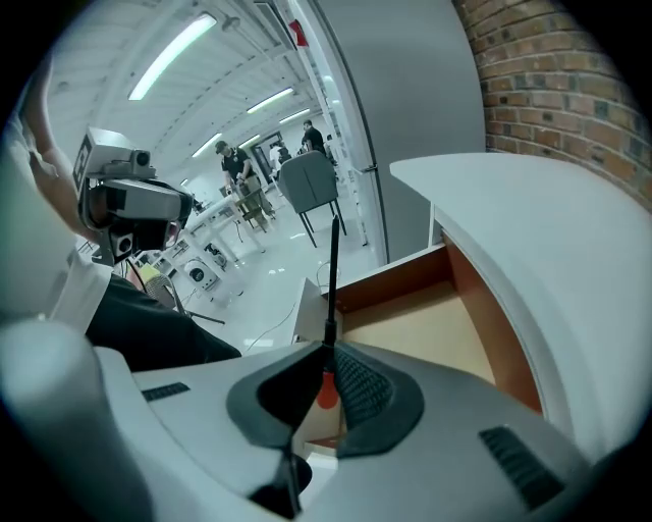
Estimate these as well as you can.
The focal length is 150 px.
Is point (291, 261) nearer than 2.3 m to the camera or not?
1: No
2: Yes
2
Is point (201, 153) nearer than 6 m to the camera or not?
1: Yes
2: No
1
Is point (207, 299) nearer than 1 m to the camera or not?
1: No
2: Yes
1
